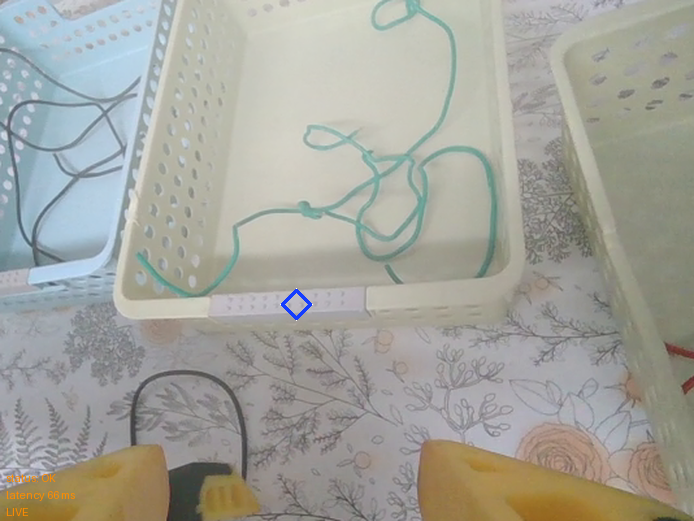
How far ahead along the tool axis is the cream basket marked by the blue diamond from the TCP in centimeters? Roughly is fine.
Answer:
14
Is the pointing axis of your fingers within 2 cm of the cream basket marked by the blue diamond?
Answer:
no
